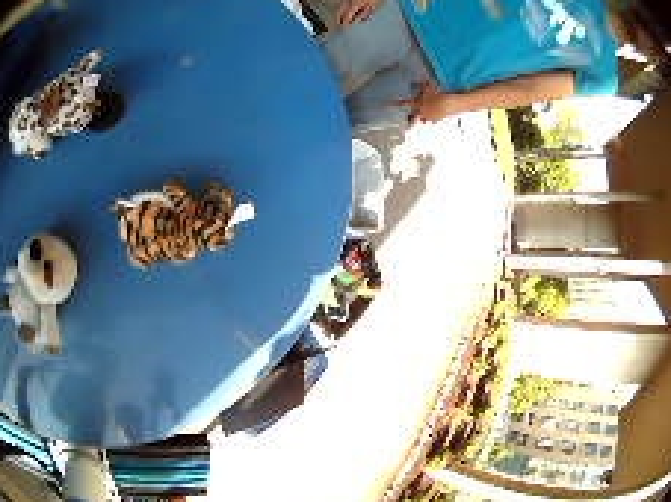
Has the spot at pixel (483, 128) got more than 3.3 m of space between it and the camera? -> yes
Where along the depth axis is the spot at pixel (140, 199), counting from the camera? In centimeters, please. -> 19.8 cm, roughly.
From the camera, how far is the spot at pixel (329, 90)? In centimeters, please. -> The camera is 48.9 cm from the spot at pixel (329, 90).
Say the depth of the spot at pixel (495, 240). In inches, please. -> Its depth is about 202.8 in.
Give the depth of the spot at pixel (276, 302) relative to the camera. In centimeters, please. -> Estimated at 40.8 cm.
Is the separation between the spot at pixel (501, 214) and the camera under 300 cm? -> no
